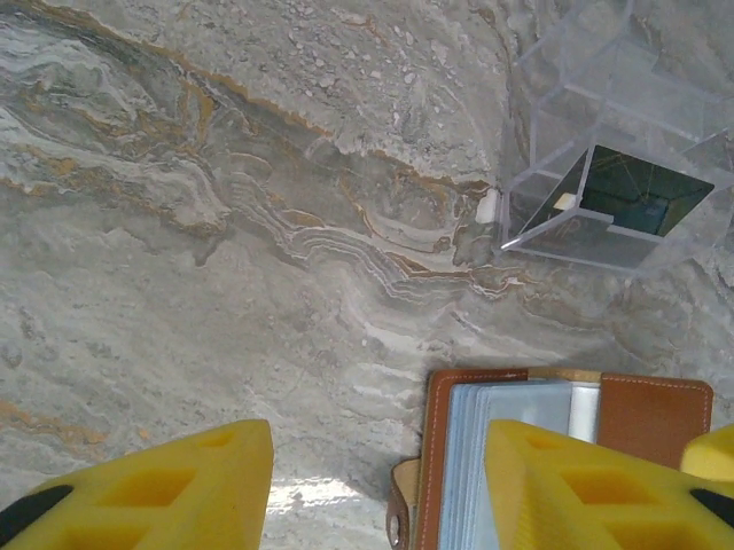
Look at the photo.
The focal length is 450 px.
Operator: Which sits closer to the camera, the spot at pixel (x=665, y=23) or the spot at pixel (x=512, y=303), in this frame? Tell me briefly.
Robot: That's the spot at pixel (x=512, y=303).
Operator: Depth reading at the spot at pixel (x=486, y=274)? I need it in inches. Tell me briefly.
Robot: It's 8.5 in away.
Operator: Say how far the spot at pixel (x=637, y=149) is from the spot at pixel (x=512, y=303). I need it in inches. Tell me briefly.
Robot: They're about 4.9 in apart.
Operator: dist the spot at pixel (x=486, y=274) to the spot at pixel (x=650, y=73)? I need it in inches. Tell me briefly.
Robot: Somewhere around 6.4 in.
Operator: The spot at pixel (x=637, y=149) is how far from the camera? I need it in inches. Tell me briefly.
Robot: The camera is 10.1 in from the spot at pixel (x=637, y=149).
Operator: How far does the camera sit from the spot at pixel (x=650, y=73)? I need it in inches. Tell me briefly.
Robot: It's roughly 10.2 in from the lens.
